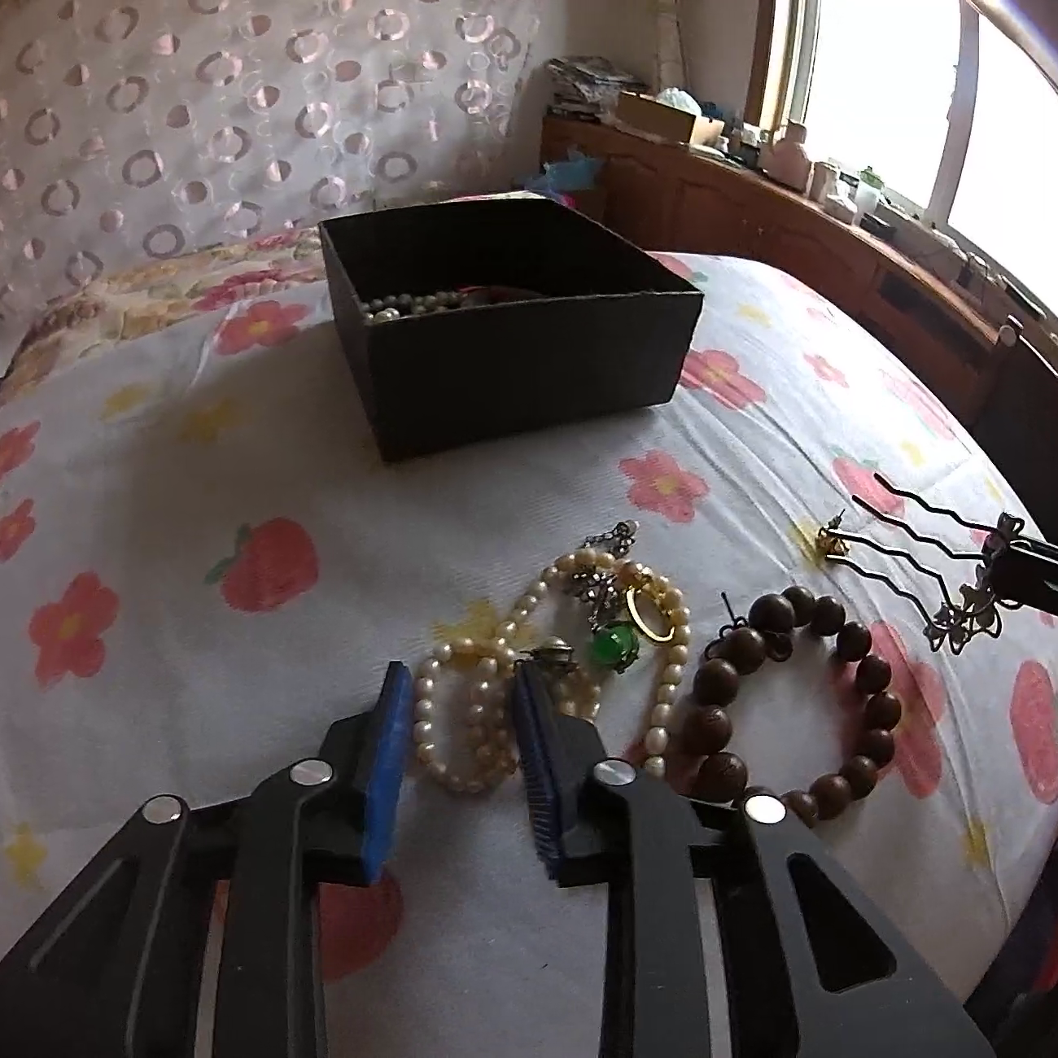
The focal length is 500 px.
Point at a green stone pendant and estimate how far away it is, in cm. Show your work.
Location: (615, 648)
Endpoints: (607, 668), (625, 622)
Span in pixels = √((625 − 607)² + (668 − 622)²) = 49 px
True span ≈ 1.3 cm
Distance = focal length × true span ÷ span in pixels = 500 × 1.3 ÷ 49 = 13.3 cm
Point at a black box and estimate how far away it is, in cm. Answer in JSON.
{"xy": [443, 380], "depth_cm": 15.3}
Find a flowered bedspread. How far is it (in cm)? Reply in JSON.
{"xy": [181, 563], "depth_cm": 15.0}
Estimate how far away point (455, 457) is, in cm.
17.9
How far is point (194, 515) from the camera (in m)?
0.16
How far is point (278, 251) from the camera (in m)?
0.96
